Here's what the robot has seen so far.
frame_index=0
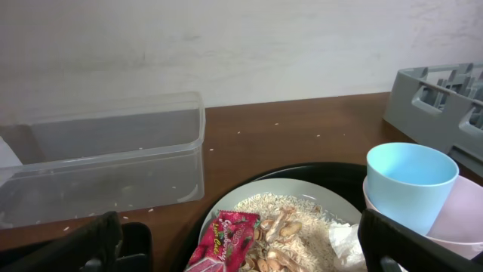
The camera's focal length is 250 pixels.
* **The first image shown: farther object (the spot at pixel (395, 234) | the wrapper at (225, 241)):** The wrapper at (225, 241).
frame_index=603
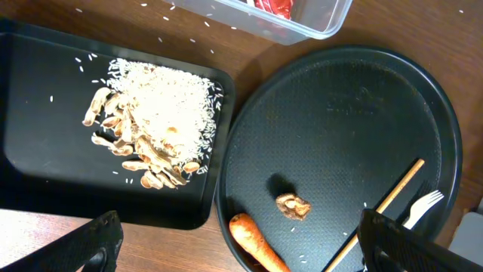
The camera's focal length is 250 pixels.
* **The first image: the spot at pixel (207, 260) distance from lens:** 9 inches.
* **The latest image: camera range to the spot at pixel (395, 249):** 3 inches.
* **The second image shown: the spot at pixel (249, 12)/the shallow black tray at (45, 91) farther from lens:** The shallow black tray at (45, 91).
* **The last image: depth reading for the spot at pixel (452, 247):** 16 inches.
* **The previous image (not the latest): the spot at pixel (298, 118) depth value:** 21 inches.
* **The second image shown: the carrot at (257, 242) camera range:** 12 inches.
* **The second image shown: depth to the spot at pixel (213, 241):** 13 inches.
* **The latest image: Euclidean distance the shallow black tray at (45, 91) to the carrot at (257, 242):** 12 inches.
